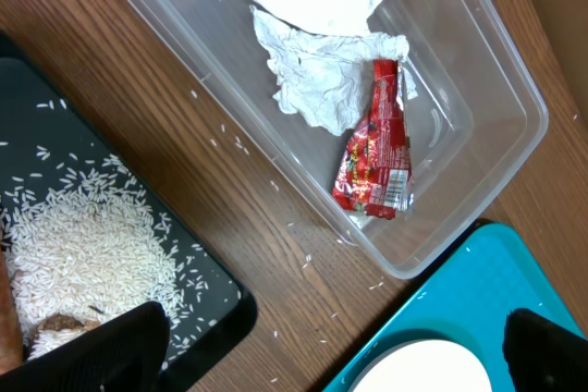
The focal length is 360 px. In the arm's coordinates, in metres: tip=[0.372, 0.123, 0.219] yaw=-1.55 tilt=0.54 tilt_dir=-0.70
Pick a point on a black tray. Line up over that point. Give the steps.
Black tray: at (27, 125)
Going straight down, the gripper lands at: (239, 221)
Error right in the picture ≈ -0.145 m
Error up in the picture ≈ 0.072 m
Picture right, in the arm's axes = (cos(yaw), sin(yaw)) = (cos(-1.55), sin(-1.55)) = (0.021, -1.000)
Picture up, in the arm's axes = (-sin(yaw), cos(yaw)) = (1.000, 0.021)
Move = error right * picture right + error up * picture up = -0.145 * (0.021, -1.000) + 0.072 * (1.000, 0.021) = (0.069, 0.147) m
Goal = tip + move = (0.372, 0.123) + (0.069, 0.147) = (0.441, 0.270) m
Distance to move = sqrt(0.069^2 + 0.147^2) = 0.162 m
Lined up to begin with (within 0.02 m)? 0.162 >= 0.02, so no
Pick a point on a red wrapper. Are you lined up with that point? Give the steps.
Red wrapper: at (374, 178)
Going straight down, the gripper lands at: (239, 221)
Error right in the picture ≈ 0.112 m
Error up in the picture ≈ 0.038 m
Picture right, in the arm's axes = (cos(yaw), sin(yaw)) = (cos(-1.55), sin(-1.55)) = (0.021, -1.000)
Picture up, in the arm's axes = (-sin(yaw), cos(yaw)) = (1.000, 0.021)
Move = error right * picture right + error up * picture up = 0.112 * (0.021, -1.000) + 0.038 * (1.000, 0.021) = (0.040, -0.111) m
Goal = tip + move = (0.372, 0.123) + (0.040, -0.111) = (0.412, 0.012) m
Distance to move = sqrt(0.040^2 + (-0.111)^2) = 0.118 m
Lined up (within 0.02 m)? 0.118 >= 0.02, so no
